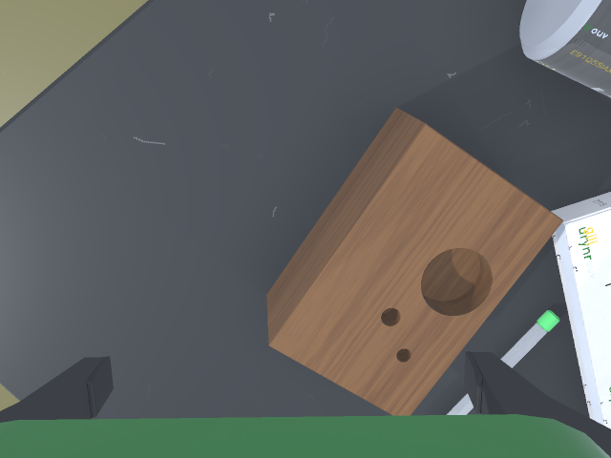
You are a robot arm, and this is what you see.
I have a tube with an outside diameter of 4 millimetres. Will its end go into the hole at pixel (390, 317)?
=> yes
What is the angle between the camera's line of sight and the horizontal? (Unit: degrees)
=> approximately 72 degrees
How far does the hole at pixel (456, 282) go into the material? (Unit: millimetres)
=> approximately 16 millimetres
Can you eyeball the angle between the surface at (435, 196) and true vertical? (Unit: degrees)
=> approximately 90 degrees
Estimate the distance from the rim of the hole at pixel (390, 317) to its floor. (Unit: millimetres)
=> approximately 14 millimetres
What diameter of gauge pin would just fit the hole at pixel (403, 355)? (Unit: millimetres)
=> approximately 7 millimetres
